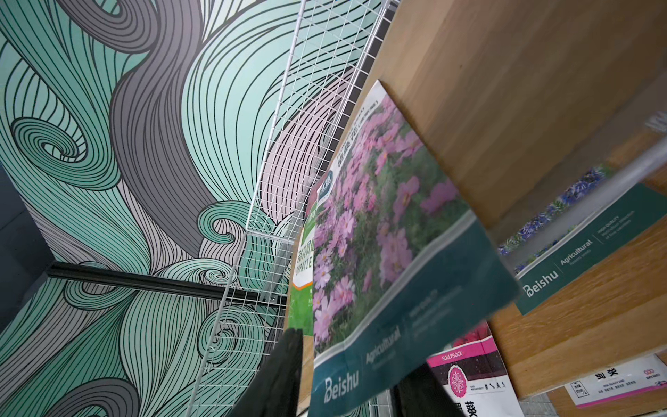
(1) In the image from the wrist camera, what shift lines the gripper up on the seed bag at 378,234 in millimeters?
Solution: 17 mm to the right, 29 mm up
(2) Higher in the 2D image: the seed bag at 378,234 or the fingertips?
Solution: the seed bag at 378,234
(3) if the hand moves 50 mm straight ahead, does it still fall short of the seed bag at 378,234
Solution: no
